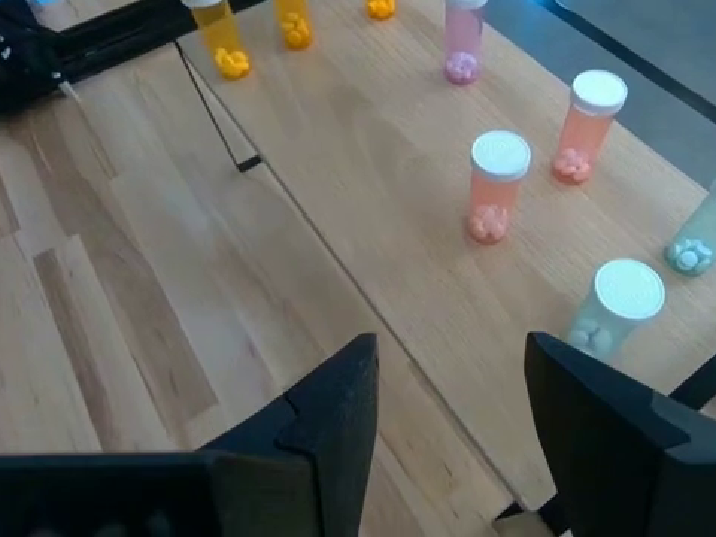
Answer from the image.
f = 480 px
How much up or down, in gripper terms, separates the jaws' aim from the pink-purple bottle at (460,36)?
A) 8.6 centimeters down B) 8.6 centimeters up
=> B)
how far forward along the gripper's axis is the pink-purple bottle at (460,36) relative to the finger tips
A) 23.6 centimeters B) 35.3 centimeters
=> A)
